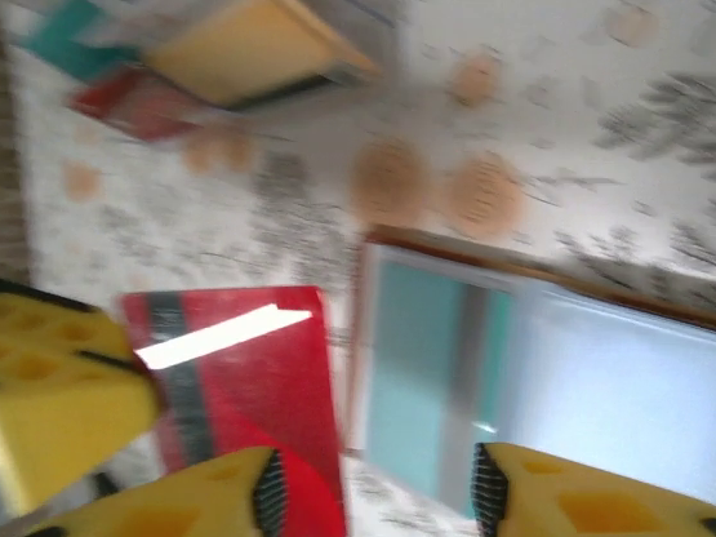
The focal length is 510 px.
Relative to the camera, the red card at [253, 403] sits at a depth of 13.3 cm.
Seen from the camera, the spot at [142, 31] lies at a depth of 20.2 cm.
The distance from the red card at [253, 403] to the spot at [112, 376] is 3.7 cm.
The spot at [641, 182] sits 13.5 cm from the camera.
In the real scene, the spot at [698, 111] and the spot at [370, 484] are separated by 19.3 cm, point to point.
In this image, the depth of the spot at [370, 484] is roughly 23.0 cm.
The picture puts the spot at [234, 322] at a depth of 12.6 cm.
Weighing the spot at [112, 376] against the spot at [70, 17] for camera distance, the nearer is the spot at [112, 376].
